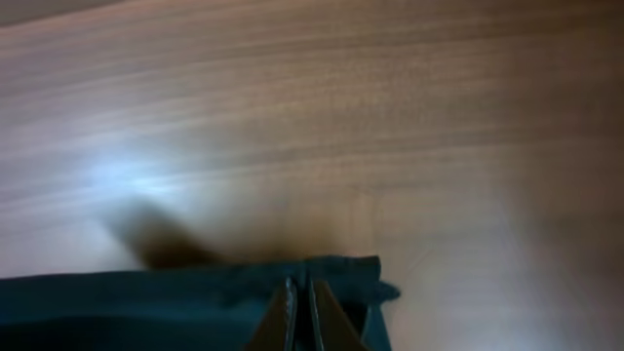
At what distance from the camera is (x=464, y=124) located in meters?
0.346

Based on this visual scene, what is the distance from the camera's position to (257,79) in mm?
374

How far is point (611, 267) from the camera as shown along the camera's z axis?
12.67 inches

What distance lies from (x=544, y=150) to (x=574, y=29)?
136mm

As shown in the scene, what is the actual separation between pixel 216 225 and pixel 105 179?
0.505 feet

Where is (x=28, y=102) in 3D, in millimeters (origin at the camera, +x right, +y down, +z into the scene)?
(-363, -93, 405)

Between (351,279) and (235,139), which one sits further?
(235,139)

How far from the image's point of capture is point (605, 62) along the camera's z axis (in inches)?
13.17

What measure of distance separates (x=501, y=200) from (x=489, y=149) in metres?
0.056

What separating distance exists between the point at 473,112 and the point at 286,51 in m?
0.223

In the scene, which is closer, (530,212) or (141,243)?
(530,212)

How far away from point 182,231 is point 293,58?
24.2 centimetres

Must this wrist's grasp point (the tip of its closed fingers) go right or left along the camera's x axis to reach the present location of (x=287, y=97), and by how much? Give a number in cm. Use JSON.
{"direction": "left", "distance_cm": 2.5}

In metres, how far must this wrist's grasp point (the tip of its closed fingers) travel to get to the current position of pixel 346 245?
0.264

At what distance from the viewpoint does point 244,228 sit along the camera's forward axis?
365 millimetres

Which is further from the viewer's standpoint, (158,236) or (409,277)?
(158,236)

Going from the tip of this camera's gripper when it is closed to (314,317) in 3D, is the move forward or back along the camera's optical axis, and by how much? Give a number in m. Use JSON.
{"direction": "back", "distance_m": 0.028}

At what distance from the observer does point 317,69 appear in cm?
36.7

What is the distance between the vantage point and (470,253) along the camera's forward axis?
1.107 feet

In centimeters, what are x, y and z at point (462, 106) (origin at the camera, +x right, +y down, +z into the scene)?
(16.9, -7.5, 34.7)

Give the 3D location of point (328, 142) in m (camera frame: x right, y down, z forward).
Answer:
(0.022, -0.036, 0.361)

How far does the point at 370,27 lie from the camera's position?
1.191 feet

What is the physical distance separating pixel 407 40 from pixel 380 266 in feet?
0.839

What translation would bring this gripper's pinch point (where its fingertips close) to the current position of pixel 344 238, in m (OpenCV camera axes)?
(0.040, 0.036, 0.257)

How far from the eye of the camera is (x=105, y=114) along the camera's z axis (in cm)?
39.2
